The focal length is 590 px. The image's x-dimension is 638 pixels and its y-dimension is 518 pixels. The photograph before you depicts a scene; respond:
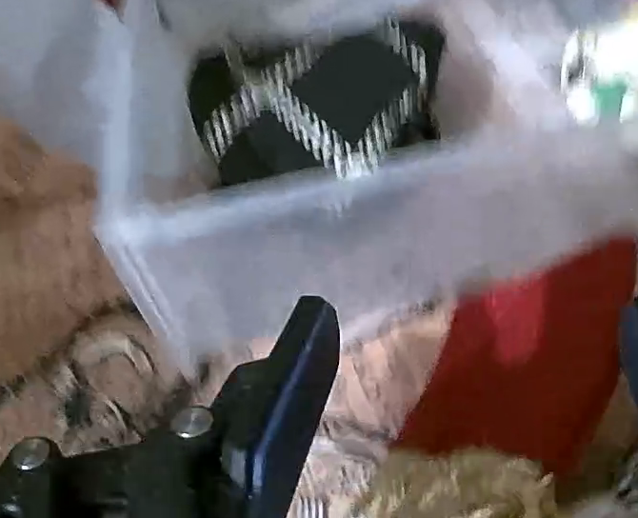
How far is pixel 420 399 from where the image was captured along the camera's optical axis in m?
0.181

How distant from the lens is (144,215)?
0.435 ft

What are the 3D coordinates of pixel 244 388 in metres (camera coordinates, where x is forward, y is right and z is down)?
(0.094, -0.013, 0.021)

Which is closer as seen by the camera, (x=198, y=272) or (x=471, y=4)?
(x=198, y=272)

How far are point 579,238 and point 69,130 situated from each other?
8.95 inches

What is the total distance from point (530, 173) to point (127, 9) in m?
0.149

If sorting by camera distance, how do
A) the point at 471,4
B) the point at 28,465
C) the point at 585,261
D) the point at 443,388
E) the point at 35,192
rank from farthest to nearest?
1. the point at 471,4
2. the point at 35,192
3. the point at 585,261
4. the point at 443,388
5. the point at 28,465

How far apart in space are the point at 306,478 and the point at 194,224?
8.6 cm

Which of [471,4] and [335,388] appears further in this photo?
[471,4]

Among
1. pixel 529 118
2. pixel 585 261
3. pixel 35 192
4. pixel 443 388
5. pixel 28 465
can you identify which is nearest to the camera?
pixel 28 465

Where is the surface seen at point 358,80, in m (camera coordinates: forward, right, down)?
(0.199, 0.013, -0.062)

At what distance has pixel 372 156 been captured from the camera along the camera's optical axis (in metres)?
0.191

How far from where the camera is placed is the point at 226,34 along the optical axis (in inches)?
11.36

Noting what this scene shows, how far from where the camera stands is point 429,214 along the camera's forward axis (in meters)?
0.158

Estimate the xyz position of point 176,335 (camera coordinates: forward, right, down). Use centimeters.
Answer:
(17.2, -4.3, 2.4)

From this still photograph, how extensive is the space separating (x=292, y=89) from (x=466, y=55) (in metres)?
0.129

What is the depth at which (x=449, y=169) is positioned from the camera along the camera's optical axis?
142 mm

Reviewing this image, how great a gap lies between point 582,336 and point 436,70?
11.0cm

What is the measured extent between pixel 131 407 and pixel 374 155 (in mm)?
119

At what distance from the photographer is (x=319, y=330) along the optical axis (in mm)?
111

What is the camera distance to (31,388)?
7.65 inches

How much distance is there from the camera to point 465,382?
17.7 centimetres

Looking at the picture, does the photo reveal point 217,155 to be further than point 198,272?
Yes
